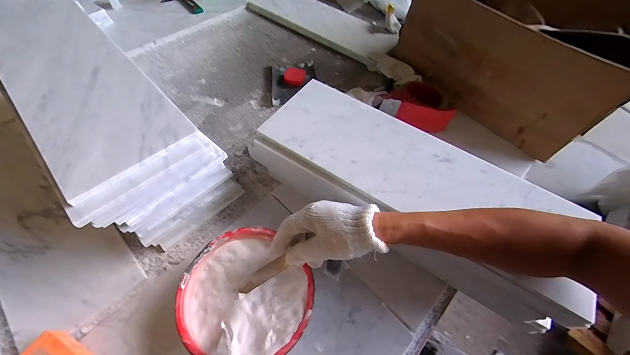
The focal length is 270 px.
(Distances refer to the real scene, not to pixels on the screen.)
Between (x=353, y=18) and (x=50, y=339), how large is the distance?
95.3 centimetres

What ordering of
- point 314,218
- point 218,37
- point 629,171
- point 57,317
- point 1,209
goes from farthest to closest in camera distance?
point 629,171
point 218,37
point 1,209
point 57,317
point 314,218

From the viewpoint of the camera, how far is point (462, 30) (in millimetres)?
535

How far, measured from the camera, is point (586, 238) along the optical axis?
10.41 inches

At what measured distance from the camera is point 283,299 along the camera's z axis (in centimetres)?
35.3

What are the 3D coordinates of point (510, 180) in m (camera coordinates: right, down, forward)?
(0.275, 0.004, 0.387)

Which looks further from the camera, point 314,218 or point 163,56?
point 163,56

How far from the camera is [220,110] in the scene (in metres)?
0.613

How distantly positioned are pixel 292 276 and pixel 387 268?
0.150m

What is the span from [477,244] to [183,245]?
16.04 inches

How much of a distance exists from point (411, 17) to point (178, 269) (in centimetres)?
67.4

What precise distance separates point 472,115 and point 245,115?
1.661ft

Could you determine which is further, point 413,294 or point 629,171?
point 629,171

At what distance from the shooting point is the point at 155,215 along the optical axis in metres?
0.377

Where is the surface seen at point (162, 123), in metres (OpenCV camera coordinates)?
(-0.195, -0.069, 0.352)

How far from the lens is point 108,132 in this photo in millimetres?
340

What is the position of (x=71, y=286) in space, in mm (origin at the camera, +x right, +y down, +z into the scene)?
(-344, 154, 388)

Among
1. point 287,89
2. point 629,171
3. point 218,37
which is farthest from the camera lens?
point 629,171

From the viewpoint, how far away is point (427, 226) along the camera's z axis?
293 mm

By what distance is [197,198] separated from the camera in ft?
1.361

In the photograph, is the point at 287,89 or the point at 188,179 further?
the point at 287,89

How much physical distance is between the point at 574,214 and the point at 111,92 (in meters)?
0.652

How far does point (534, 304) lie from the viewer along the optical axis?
32.0 centimetres
